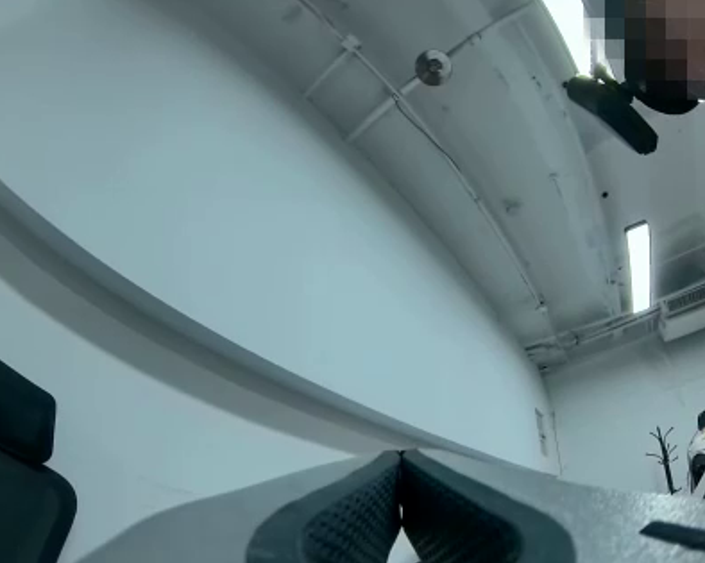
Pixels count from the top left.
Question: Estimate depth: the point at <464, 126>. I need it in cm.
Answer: 183.4 cm from the camera.

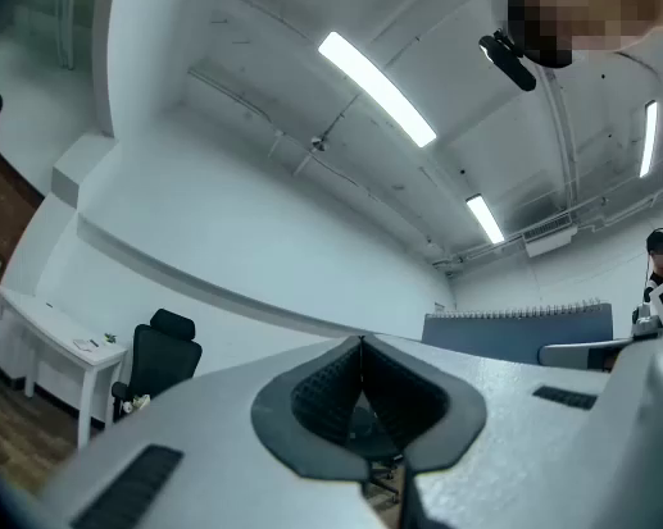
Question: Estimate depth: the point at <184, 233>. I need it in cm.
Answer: 150.0 cm from the camera.

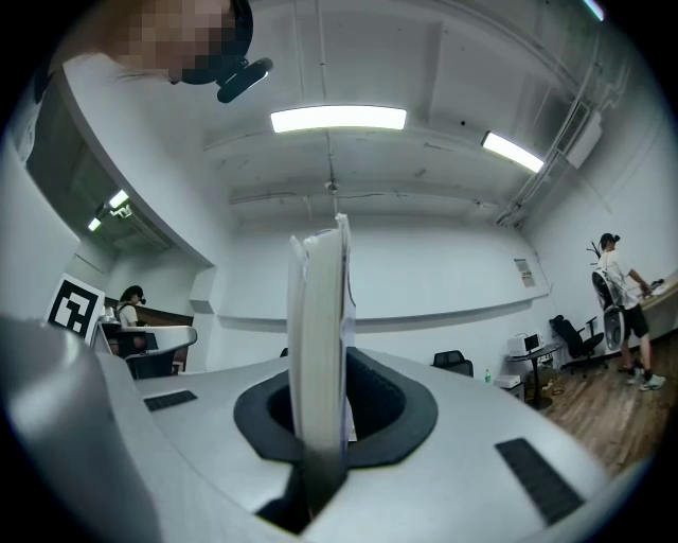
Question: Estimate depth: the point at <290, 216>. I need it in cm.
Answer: 260.1 cm from the camera.

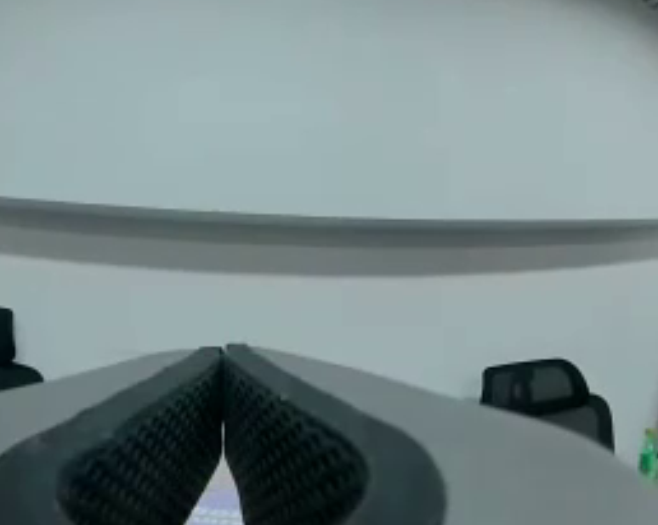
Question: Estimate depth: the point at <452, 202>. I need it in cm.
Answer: 131.4 cm from the camera.

